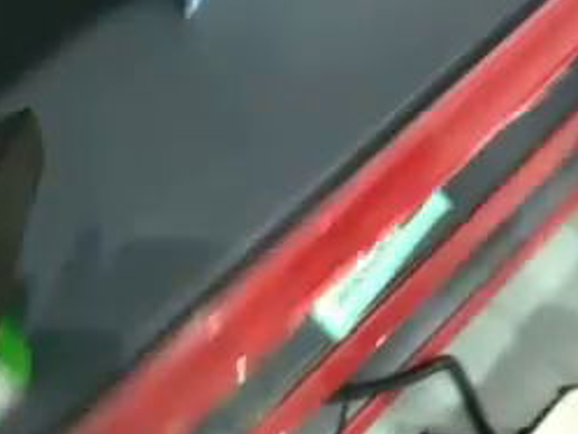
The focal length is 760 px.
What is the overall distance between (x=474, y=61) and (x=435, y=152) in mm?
47

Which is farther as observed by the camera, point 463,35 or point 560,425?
point 560,425

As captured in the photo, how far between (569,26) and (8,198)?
1.107ft

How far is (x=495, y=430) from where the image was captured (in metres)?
1.181

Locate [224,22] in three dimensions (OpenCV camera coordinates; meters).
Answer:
(-0.032, -0.092, 0.355)

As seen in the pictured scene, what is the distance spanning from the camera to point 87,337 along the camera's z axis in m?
0.295

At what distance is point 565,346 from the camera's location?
1.246 metres

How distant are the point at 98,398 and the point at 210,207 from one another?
0.086 meters

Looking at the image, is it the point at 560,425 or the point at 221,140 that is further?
the point at 560,425

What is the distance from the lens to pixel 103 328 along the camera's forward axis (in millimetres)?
296

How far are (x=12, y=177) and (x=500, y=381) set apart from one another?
46.96 inches

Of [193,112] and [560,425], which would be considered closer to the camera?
[193,112]

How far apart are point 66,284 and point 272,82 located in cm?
12.4

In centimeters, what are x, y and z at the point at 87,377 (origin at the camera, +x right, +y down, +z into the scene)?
(-7.7, 6.0, 28.9)

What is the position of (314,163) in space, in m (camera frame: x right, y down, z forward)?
(0.010, -0.023, 0.323)

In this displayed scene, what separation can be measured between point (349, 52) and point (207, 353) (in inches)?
5.80

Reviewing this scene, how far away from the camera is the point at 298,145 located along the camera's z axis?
326 millimetres

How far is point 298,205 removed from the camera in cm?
31.7

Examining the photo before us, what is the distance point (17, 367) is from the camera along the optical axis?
0.952 feet

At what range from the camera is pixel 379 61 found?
34.2 cm

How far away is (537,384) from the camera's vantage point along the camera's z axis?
4.020ft
